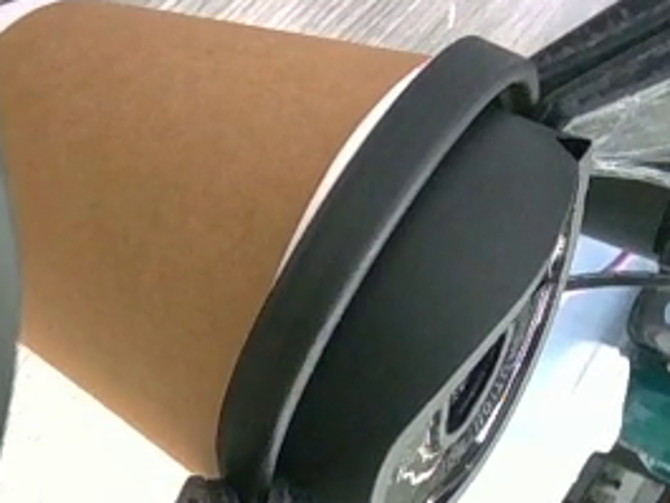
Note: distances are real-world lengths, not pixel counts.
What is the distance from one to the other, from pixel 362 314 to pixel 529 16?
316mm

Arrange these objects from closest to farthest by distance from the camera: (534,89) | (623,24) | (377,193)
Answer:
(377,193) < (534,89) < (623,24)

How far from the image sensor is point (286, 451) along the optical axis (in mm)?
131

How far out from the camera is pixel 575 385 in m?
0.778

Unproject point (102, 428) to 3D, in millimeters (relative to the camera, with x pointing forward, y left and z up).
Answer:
(263, 63, -48)

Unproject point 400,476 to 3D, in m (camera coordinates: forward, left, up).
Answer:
(0.140, -0.009, -0.032)

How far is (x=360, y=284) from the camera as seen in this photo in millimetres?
128

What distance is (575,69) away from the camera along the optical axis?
0.178 metres

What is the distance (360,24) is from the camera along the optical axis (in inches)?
12.00

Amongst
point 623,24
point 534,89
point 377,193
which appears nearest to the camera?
point 377,193

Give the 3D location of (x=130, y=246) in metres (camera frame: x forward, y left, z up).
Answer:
(0.145, 0.030, 0.001)

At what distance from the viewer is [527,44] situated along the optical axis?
16.82 inches

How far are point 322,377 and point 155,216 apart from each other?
0.117 ft

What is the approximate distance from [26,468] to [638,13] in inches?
6.74

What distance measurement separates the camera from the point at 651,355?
2.782 ft

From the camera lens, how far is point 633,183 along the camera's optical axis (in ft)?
1.524

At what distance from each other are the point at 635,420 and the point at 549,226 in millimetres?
780

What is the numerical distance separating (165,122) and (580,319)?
59.8 centimetres

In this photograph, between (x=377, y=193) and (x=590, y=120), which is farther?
(x=590, y=120)

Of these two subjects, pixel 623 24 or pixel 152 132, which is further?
pixel 623 24

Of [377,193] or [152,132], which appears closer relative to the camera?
[377,193]

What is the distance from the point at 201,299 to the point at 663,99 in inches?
3.33

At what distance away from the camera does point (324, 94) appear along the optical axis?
0.459 ft
